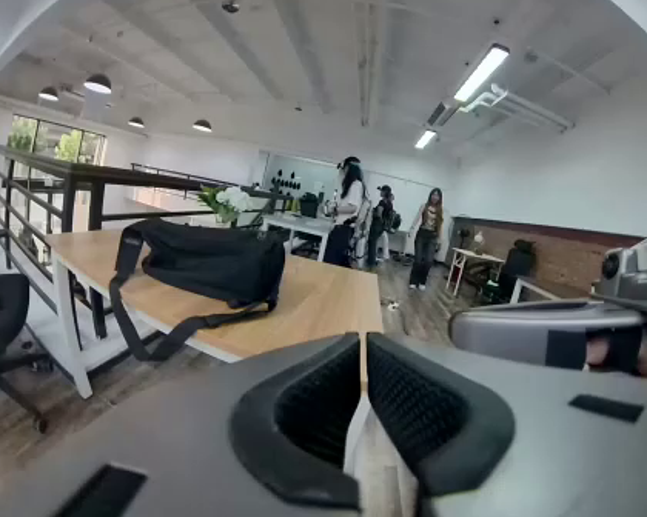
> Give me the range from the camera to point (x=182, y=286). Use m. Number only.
0.60
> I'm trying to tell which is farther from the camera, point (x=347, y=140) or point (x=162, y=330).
point (x=347, y=140)
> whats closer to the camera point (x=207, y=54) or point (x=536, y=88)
point (x=536, y=88)
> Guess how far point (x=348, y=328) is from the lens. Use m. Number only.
0.60
